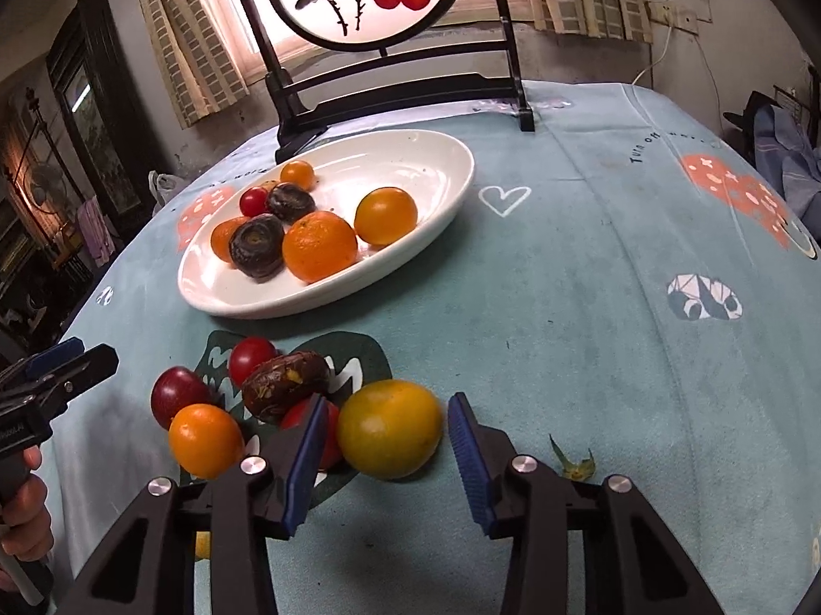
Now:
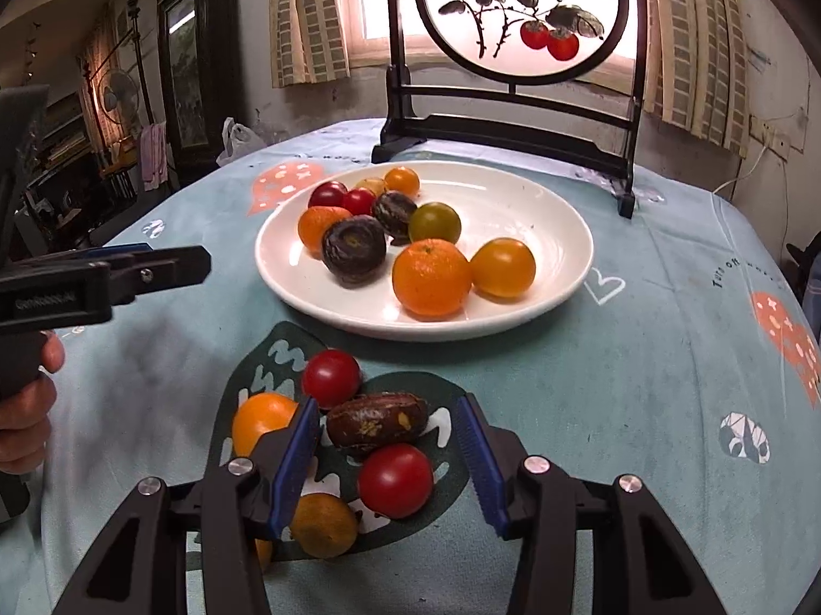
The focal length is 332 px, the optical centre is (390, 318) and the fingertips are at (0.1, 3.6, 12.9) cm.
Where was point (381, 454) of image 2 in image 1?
[288, 412]
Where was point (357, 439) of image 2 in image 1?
[260, 404]
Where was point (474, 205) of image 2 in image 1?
[369, 172]
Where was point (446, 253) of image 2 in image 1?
[320, 220]
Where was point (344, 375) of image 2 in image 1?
[258, 356]
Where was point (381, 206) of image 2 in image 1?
[274, 199]
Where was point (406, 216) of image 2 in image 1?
[298, 203]
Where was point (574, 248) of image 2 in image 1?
[456, 173]
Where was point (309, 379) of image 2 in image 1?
[232, 369]
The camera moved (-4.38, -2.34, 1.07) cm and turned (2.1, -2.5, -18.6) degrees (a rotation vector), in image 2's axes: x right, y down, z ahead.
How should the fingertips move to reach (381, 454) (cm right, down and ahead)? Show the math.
In image 1: (288, 412)
Lens distortion: small
With the camera's turn undone = (288, 412) rotated by (-2.1, 2.5, 18.6) degrees = (276, 389)
Shift in x = 276 - 381 = -105 px
Pixels from centre = 276 - 390 = -114 px
Depth = (focal length · move right - pixels from centre · move ahead) / shift = (332 · (-4.38) - (-114) · 1.07) / (-105) = (-1454.16 - (-121.98)) / (-105) = -1332.18 / (-105) = 12.7 cm
Right of the camera ≈ -0.4 cm
Down from the camera ≈ 5.5 cm
From the fingertips = (right, down, depth) - fingertips = (-0.4, 5.5, 12.7) - (0.1, 3.6, 12.9) = (-0.5, 1.9, -0.2) cm
Would closing now pinch that exact spot? maybe
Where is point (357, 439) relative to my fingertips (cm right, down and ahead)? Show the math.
In image 1: (260, 404)
Lens distortion: too large to triangulate
Depth ≈ 11.9 cm
Right of the camera ≈ -1.2 cm
Down from the camera ≈ 4.6 cm
From the fingertips = (right, down, depth) - fingertips = (-1.2, 4.6, 11.9) - (0.1, 3.6, 12.9) = (-1.3, 1.0, -1.0) cm
Would closing now pinch that exact spot? yes
